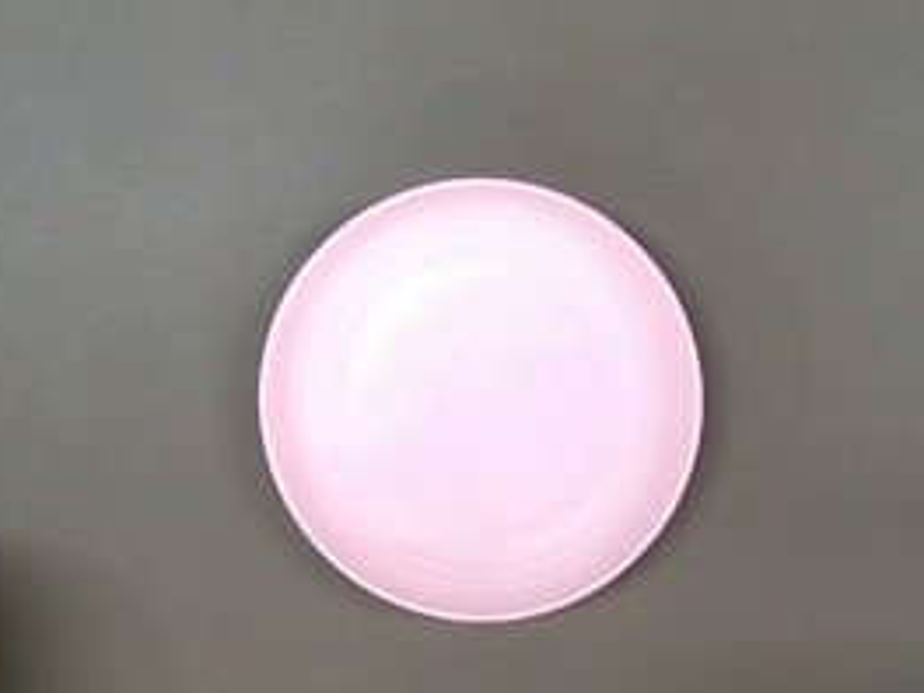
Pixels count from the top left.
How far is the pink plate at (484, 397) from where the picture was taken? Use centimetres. 63.1
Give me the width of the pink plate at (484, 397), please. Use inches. 7.8
